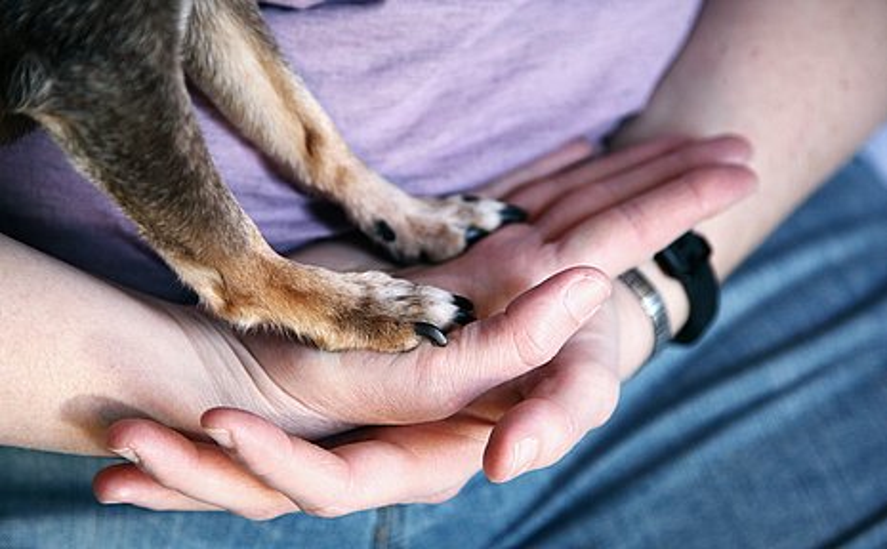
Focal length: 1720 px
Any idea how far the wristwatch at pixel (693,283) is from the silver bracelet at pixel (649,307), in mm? 22 mm
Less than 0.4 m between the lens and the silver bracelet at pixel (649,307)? no
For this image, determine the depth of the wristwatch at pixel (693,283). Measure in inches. 25 in
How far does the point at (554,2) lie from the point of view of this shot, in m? 0.64 m
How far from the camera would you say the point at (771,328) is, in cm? 69 cm
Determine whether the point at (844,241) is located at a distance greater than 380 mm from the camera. yes
